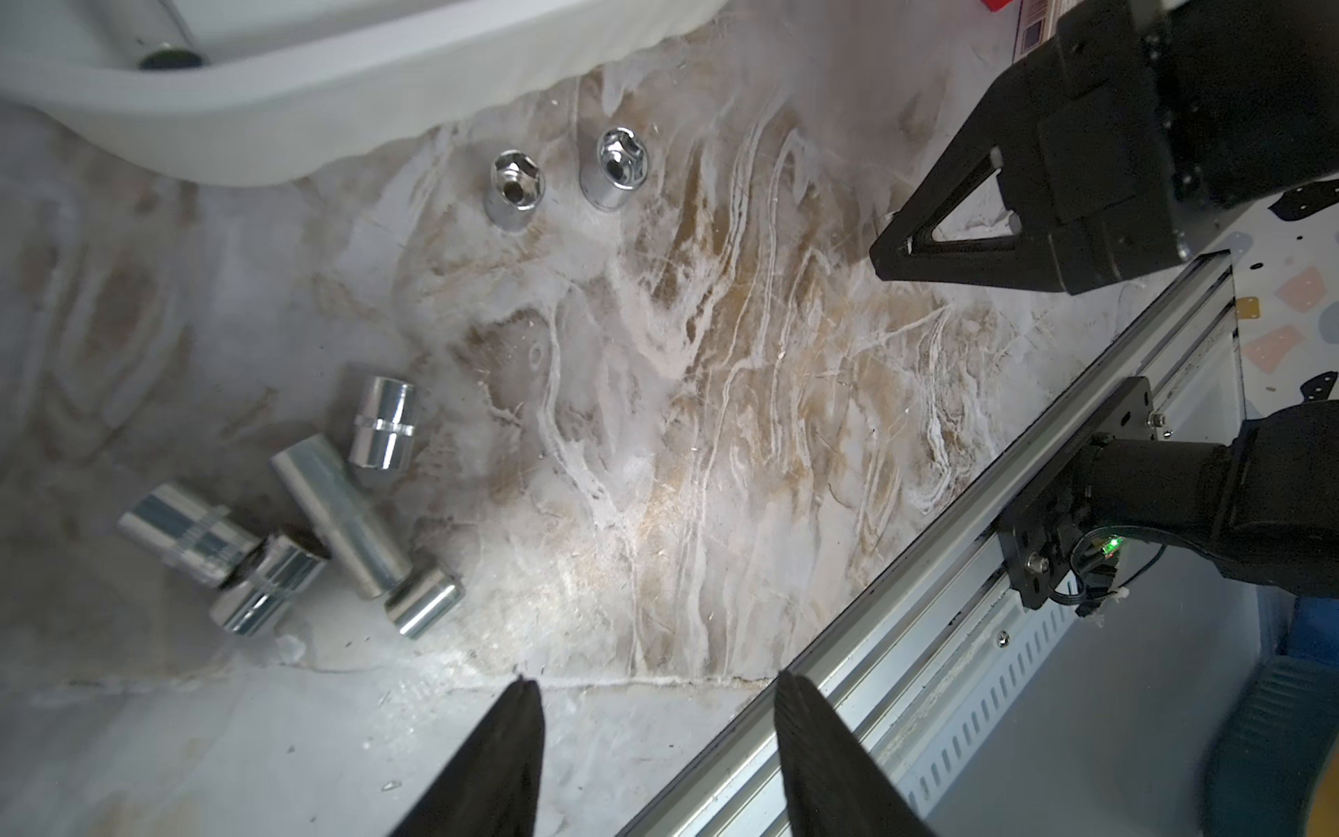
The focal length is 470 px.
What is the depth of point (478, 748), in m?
0.074
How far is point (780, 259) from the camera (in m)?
0.217
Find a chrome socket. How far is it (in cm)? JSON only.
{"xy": [616, 164], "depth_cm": 16.5}
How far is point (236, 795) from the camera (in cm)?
13.9
